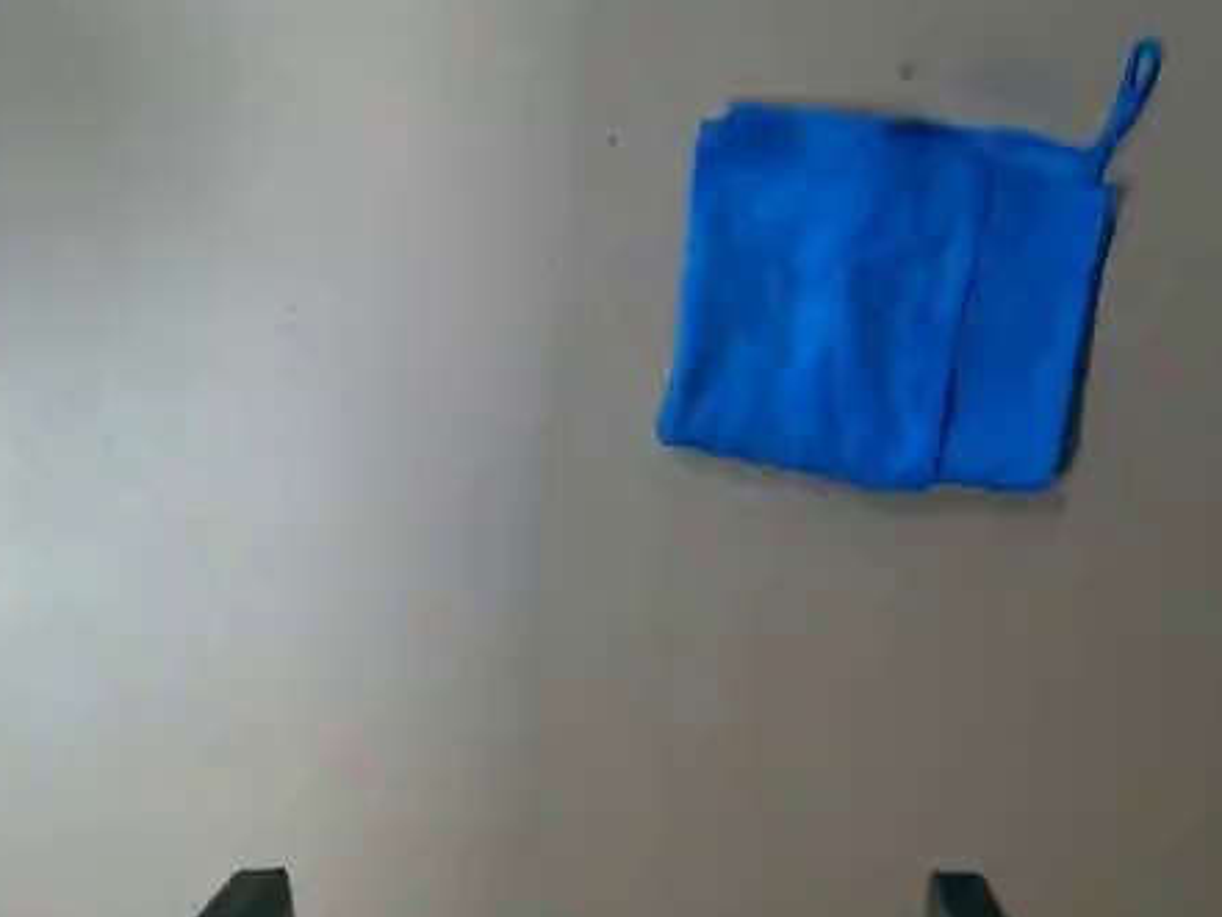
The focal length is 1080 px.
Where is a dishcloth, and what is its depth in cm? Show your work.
Position in the image: (893, 300)
Endpoints: (687, 225), (1100, 275)
Span in pixels = √((1100 - 687)² + (275 - 225)²) = 416 px
Physical span ≈ 17.4 cm
Distance = focal length · physical span / span in pixels = 1080 · 17.4 / 416 = 45.2 cm
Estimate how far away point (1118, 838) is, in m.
0.523
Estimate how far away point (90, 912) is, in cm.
54.6
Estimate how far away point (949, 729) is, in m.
0.510
